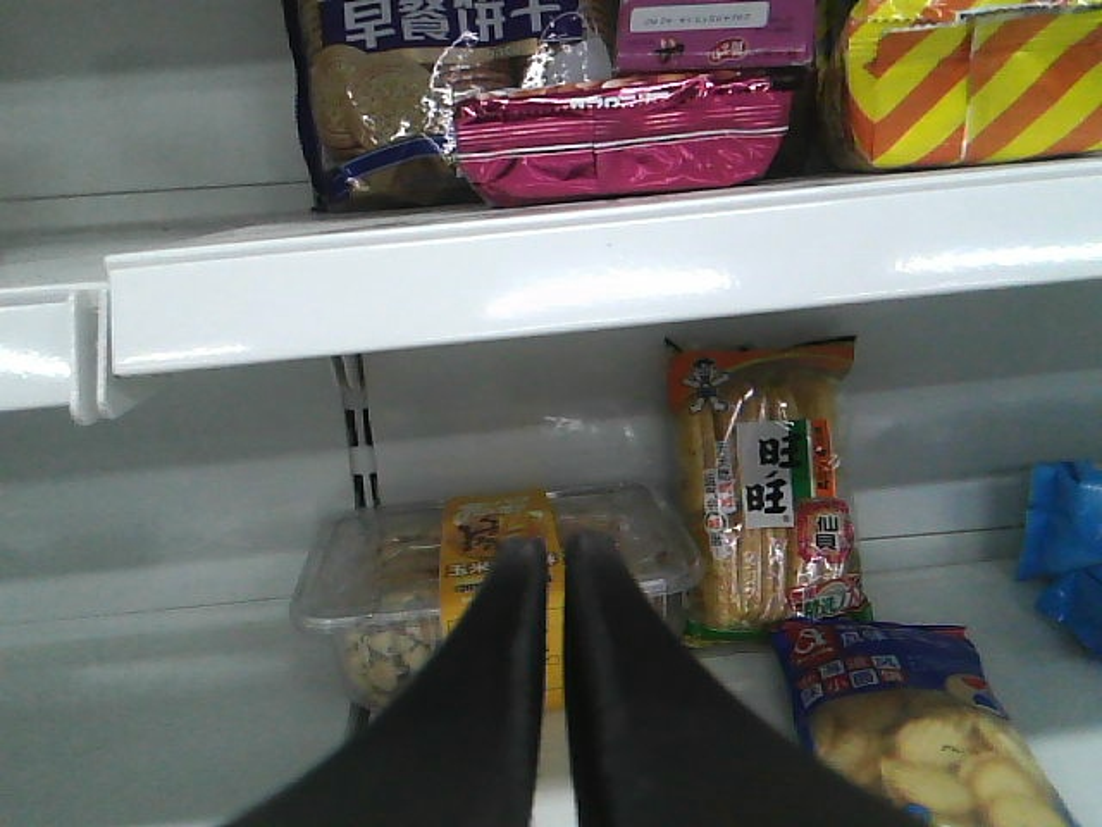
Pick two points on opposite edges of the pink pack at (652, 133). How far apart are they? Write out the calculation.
Physical size ≈ 11.9 cm
Edges: (459, 151), (785, 122)
Size in pixels = √((785 − 459)² + (151 − 122)²) = 327 px
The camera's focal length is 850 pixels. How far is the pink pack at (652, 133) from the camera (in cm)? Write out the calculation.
Distance = focal length × physical size / size in pixels = 850 × 11.9 / 327 = 30.9 cm
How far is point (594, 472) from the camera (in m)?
0.626
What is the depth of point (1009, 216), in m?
0.227
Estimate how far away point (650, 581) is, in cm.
48.4
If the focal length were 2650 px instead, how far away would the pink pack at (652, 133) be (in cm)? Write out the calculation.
Distance = focal length × physical size / size in pixels = 2650 × 11.9 / 327 = 96.4 cm
